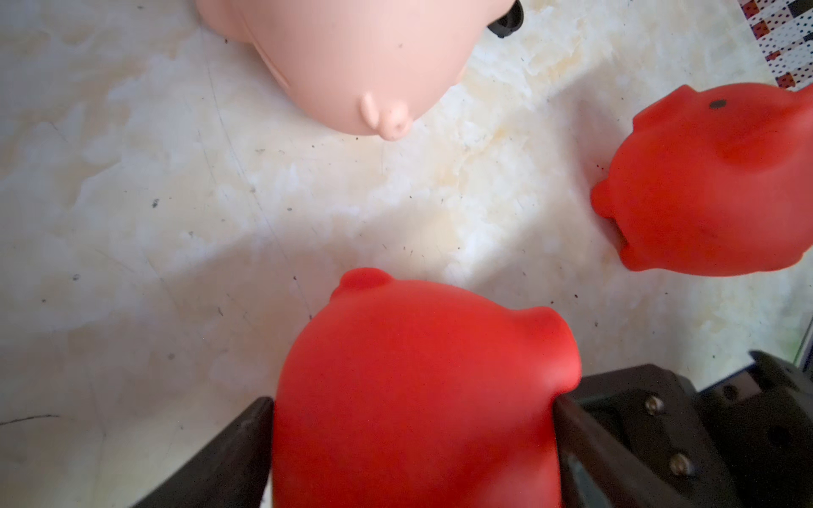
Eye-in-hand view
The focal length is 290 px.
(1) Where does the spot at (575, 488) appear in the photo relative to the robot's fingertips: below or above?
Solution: The spot at (575, 488) appears below the robot's fingertips in the photo.
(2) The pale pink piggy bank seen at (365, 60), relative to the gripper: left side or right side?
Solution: It's left for the pale pink piggy bank seen at (365, 60).
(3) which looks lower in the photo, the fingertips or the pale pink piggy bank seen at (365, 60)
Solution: In the photo, the fingertips appear lower than the pale pink piggy bank seen at (365, 60).
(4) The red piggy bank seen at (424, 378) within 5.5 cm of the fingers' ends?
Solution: Yes.
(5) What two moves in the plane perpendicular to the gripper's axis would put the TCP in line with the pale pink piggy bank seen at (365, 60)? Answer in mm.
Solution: The alignment correction needed for the pale pink piggy bank seen at (365, 60) in the gripper's frame is 16 mm left and 99 mm up.
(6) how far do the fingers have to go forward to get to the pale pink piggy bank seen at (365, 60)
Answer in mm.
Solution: About 54 mm.
